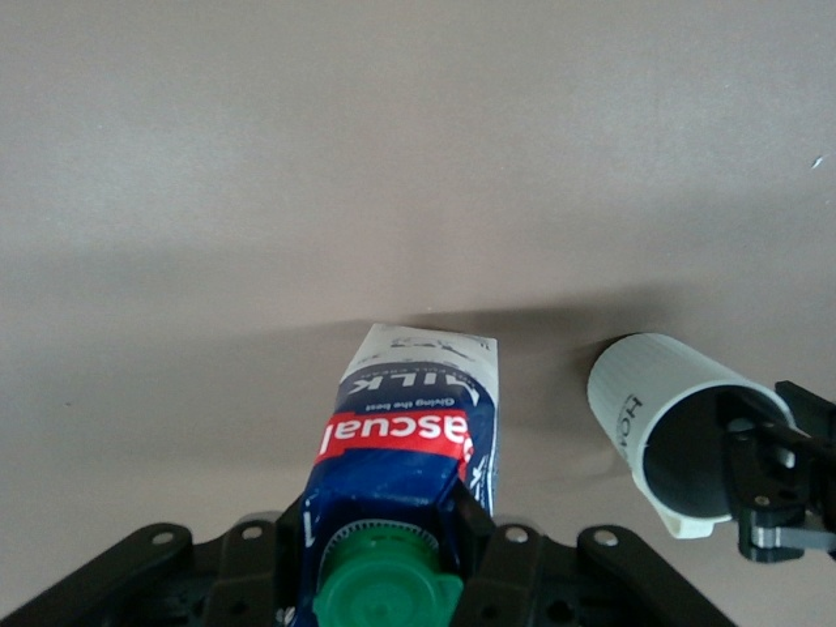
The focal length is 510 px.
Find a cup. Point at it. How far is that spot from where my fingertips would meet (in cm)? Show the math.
Where the fingertips would meet: at (390, 510), depth ~ 16.4 cm
Cup: at (655, 388), depth ~ 26.7 cm
Forward = object depth - fingertip depth = 26.7 - 16.4 = 10.3 cm
Right of the fingertips ~ 13.4 cm
Down from the fingertips ~ -2.5 cm
Total distance = sqrt(forward**2 + right**2 + down**2) = sqrt(10.3**2 + 13.4**2 + (-2.5)**2) = 17.1 cm
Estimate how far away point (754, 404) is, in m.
0.25
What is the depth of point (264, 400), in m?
0.36
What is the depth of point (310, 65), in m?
0.30
